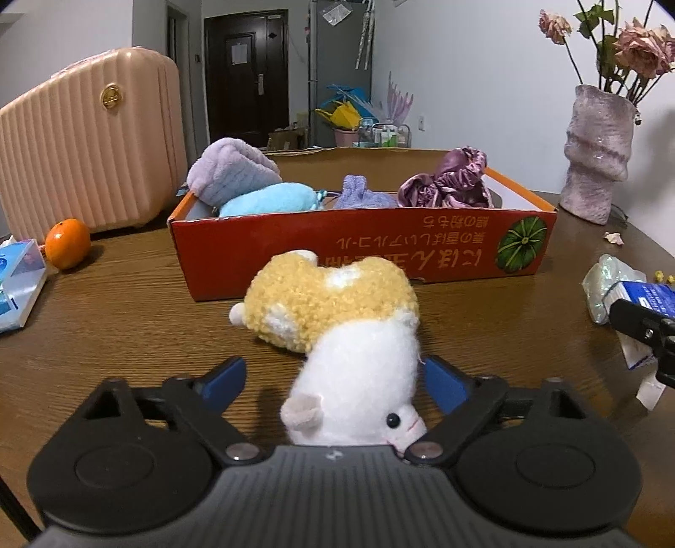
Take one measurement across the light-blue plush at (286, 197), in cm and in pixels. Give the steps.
Real span ≈ 7.5 cm
Edge pixels: (228, 201), (323, 195)
Span in pixels = √((323 - 228)² + (201 - 195)²) = 95 px
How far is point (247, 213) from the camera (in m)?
0.220
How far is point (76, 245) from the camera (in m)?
0.268
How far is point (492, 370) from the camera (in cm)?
18.2
